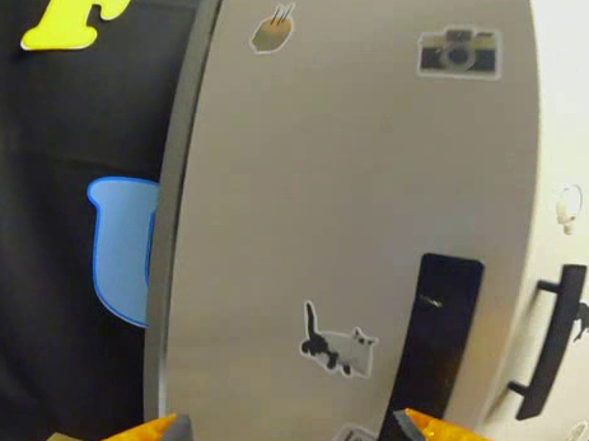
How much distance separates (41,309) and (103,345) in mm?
148

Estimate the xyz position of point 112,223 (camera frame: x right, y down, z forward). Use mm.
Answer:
(-323, 4, 672)

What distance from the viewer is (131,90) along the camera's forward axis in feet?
2.222

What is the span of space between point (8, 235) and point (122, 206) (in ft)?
0.839

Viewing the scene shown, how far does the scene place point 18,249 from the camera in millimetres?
648

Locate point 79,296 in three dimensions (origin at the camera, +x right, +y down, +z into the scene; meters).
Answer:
(-0.398, 0.158, 0.666)

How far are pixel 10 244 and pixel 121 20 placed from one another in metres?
0.546

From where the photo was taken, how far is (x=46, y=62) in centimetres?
65.3

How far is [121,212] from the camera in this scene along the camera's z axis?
2.211 ft

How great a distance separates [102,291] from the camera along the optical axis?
2.199 ft

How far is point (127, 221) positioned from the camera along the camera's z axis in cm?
67.5

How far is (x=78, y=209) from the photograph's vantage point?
2.181ft

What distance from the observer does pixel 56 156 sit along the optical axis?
2.160 ft

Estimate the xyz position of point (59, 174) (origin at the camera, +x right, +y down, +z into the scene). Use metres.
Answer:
(-0.434, -0.099, 0.659)

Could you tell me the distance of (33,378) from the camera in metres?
0.653

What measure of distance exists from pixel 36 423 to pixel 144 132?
0.746 m

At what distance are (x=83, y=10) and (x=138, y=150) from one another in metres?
0.395

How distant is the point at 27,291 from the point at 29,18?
66.2 cm
